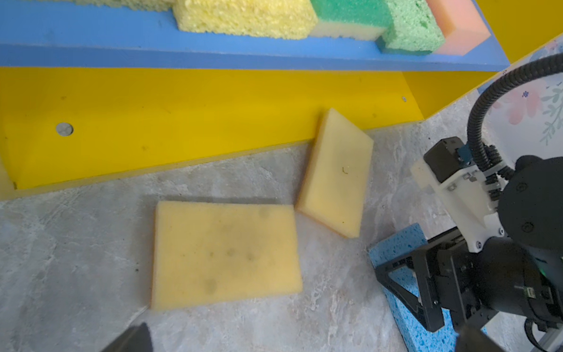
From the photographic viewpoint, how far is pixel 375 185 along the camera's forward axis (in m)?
0.391

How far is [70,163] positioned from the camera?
8.92 inches

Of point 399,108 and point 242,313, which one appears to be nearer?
point 242,313

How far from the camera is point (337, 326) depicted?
29.8 cm

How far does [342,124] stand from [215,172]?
14.9 cm

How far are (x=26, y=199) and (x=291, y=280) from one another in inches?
7.57

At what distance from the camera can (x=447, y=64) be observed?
288 mm

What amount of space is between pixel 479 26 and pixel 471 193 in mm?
144

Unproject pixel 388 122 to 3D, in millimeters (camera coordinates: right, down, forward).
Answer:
(150, -70, 431)

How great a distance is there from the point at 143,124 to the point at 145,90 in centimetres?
2.9

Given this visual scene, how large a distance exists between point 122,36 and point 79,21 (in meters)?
0.014

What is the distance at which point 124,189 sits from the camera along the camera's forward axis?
0.249 meters

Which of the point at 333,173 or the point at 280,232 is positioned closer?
the point at 280,232

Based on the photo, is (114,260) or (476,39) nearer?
(114,260)

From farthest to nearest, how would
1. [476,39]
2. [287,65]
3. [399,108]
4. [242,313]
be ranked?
[399,108]
[476,39]
[242,313]
[287,65]

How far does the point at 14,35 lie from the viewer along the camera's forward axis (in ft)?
0.364

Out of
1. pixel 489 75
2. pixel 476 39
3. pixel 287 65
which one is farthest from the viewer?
pixel 489 75

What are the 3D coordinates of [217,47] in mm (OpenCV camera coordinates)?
(-30, -57, 152)

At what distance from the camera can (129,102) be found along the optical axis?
259 mm

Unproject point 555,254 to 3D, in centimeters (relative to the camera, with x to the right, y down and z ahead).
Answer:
(15.0, 4.0, 16.5)

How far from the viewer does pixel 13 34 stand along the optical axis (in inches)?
4.37

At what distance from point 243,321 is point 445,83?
0.401m

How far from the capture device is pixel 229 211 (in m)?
0.261
